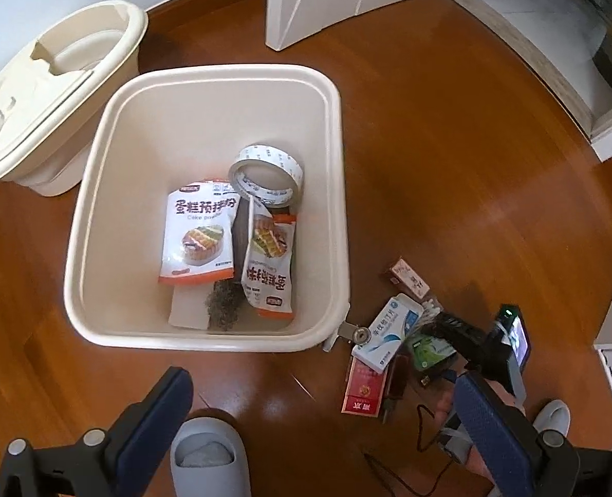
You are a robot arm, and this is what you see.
camera depth of the spot at [545, 89] (centimetres) ... 71
farther target (the spot at [549, 243], the spot at [421, 13]) ... spot at [421, 13]
the spot at [426, 366] camera depth (centimetres) ... 42
depth of the spot at [132, 474] (centimetres) ... 6
